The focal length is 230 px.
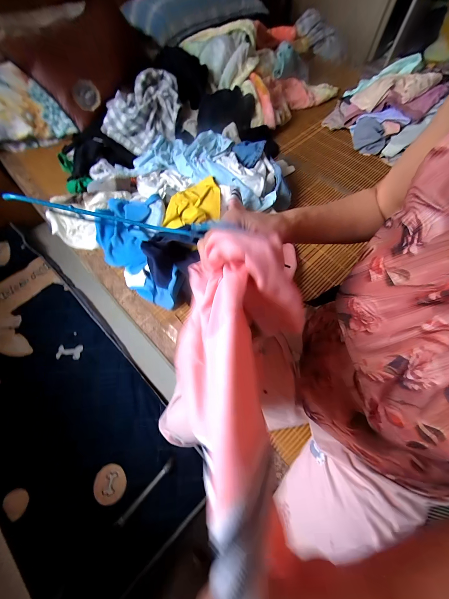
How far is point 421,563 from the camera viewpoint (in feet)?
0.617

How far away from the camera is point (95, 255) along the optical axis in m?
0.648

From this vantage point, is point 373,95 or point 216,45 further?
point 216,45

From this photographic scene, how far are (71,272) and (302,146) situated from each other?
1.154 metres

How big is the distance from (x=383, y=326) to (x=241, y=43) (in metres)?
1.154

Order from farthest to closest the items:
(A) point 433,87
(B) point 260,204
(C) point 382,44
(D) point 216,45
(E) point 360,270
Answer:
(C) point 382,44 → (D) point 216,45 → (A) point 433,87 → (B) point 260,204 → (E) point 360,270

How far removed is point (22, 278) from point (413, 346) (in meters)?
1.485

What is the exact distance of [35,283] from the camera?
1.131 m

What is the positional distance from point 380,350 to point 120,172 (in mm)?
812

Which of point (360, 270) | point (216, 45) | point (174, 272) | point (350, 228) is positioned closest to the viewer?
point (360, 270)

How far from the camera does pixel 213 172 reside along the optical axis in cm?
64.8

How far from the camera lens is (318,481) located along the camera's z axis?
1.283 feet

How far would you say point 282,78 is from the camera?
879 millimetres

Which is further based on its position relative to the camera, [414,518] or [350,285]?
[414,518]

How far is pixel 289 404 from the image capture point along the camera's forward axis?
435mm

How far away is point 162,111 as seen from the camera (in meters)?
0.708

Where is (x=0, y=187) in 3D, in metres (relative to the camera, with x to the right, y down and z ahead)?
(-0.959, -0.481, 0.997)

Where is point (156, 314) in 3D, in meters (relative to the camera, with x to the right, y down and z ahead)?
(-0.171, 0.037, 0.590)

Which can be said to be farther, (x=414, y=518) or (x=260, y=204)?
(x=260, y=204)

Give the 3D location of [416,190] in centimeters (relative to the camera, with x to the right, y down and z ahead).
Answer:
(18.7, -10.6, 22.6)

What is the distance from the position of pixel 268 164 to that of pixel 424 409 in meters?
0.677

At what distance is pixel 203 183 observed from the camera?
634 millimetres

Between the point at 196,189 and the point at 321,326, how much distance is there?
49.0 cm
